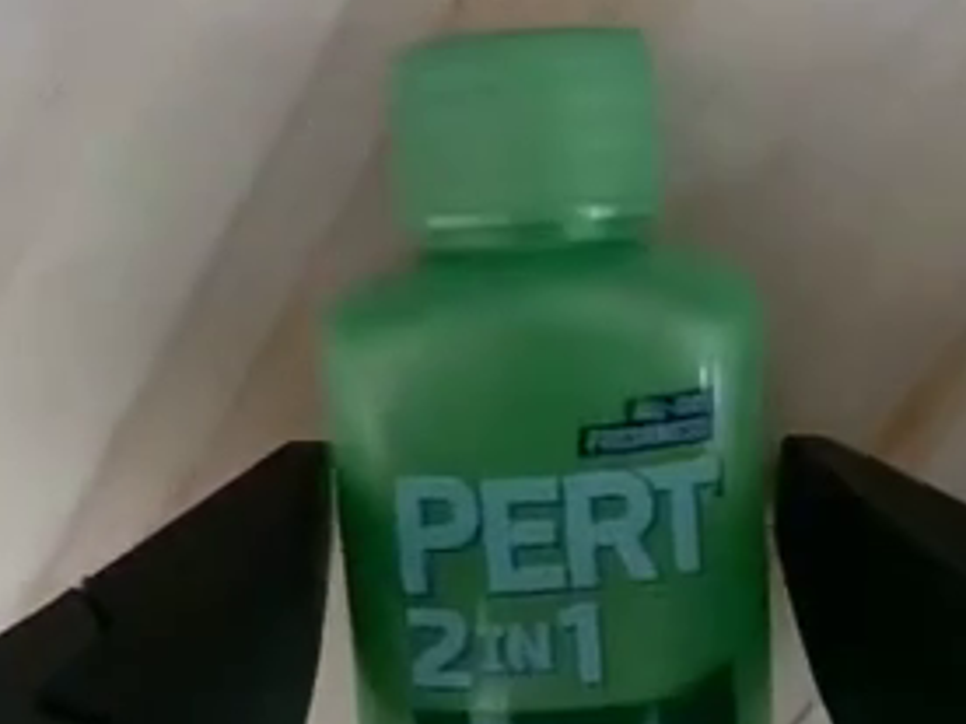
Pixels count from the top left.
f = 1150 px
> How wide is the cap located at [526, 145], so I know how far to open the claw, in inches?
0.8 in
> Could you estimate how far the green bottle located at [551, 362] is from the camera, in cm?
8.7 cm
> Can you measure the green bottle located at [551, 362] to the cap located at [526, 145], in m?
0.017 m
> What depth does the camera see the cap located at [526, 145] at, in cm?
9.0 cm
